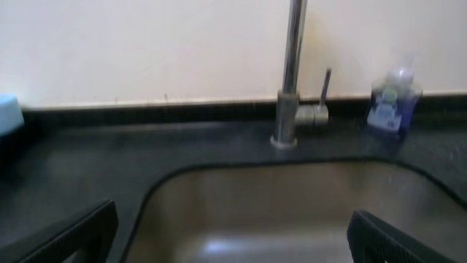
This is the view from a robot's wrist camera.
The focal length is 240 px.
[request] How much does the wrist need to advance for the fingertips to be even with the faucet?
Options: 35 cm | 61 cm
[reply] 35 cm
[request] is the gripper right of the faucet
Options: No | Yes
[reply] No
